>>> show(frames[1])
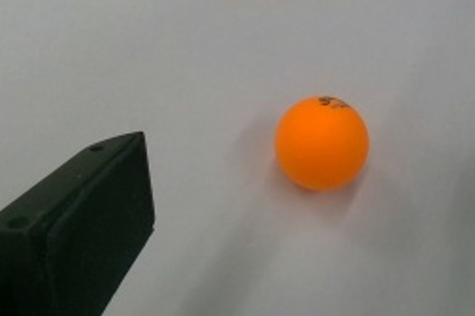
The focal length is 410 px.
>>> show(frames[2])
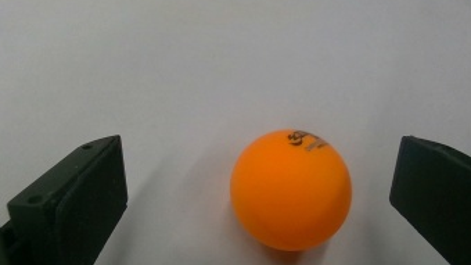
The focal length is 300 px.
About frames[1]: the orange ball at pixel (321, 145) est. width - 0.039m
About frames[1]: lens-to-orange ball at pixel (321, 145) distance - 0.161m
